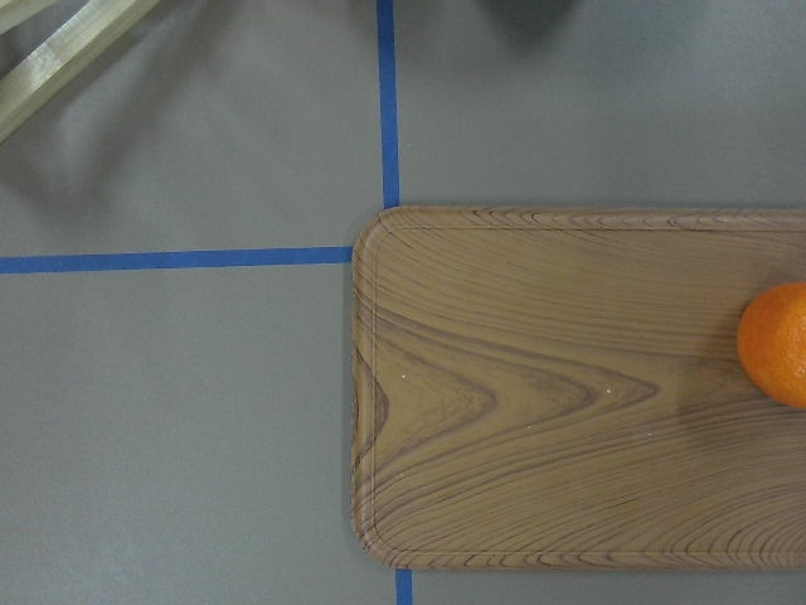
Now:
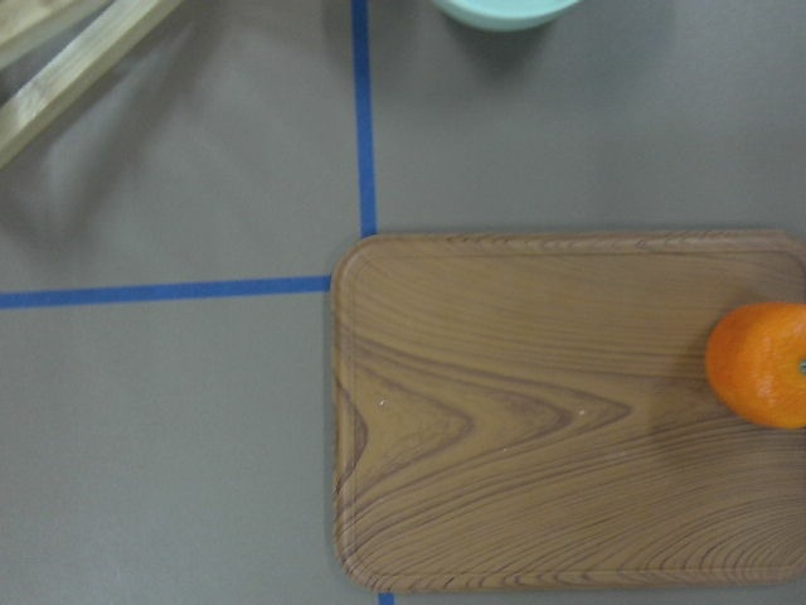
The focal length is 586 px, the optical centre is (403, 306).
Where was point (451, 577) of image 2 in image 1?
[471, 557]
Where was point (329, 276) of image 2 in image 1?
[350, 247]
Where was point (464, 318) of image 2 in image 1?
[489, 292]
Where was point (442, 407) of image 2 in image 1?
[465, 383]
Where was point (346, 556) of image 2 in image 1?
[365, 531]
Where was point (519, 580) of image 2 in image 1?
[541, 559]
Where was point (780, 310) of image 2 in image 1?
out of view
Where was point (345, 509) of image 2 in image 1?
[364, 484]
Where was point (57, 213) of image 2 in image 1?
[71, 178]
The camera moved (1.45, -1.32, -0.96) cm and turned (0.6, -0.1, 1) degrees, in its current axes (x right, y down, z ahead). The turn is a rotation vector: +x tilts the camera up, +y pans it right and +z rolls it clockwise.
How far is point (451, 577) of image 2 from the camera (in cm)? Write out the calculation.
Same point in image 1: (471, 557)
Lens distortion: small
Without the rotation = (471, 557) rotated by (-0.6, 0.1, -1) degrees = (477, 563)
Shift in x = 477 − 451 = 26 px
Pixels from centre = 477 − 403 = 74 px
Depth = (focal length × move right − pixels from centre × move ahead) / shift = (586 × 1.45 − 74 × (-0.96)) / 26 = (849.7 − (-71.04)) / 26 = 920.74 / 26 = 35.4 cm
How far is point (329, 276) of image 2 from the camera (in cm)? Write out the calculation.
Same point in image 1: (350, 247)
Lens distortion: small
Without the rotation = (350, 247) rotated by (-0.6, 0.1, -1) degrees = (350, 254)
Shift in y = 254 − 276 = -22 px
Pixels from centre = 254 − 306 = -52 px
Depth = (focal length × move down − pixels from centre × move ahead) / shift = (586 × (-1.32) − (-52) × (-0.96)) / (-22) = (-773.52 − 49.92) / (-22) = -823.44 / (-22) = 37.4 cm
